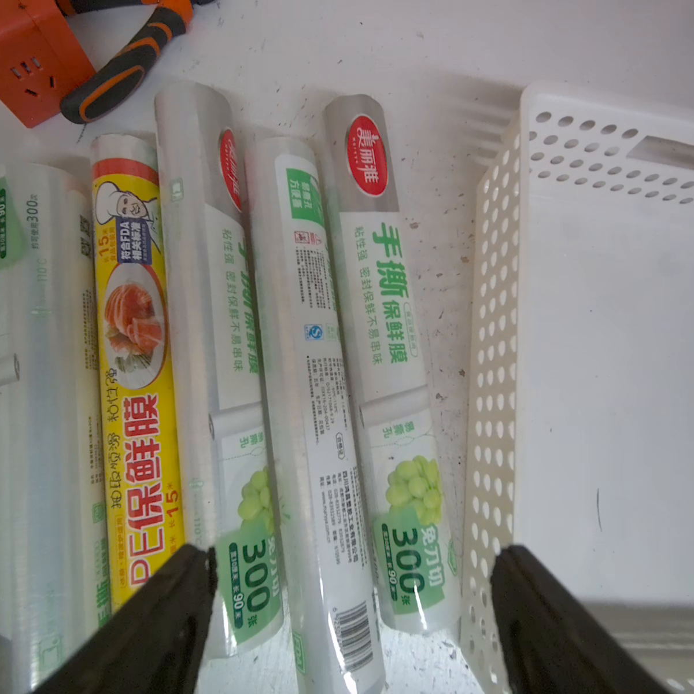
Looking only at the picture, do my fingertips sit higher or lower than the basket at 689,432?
lower

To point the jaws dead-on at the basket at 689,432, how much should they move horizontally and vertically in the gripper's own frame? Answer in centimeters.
right by 25.1 cm; down by 9.8 cm

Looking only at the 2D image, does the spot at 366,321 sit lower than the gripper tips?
no

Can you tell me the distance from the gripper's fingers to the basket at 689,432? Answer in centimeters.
about 31.8 cm

